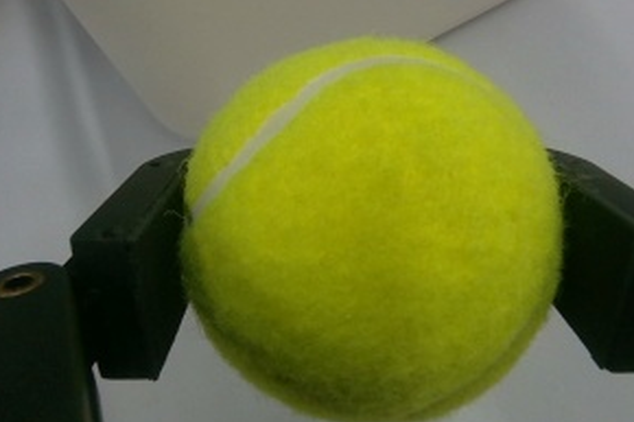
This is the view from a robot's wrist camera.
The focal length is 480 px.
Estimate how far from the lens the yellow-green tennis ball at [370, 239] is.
Approx. 7.1 cm

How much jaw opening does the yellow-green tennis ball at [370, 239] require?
Approx. 6.5 cm

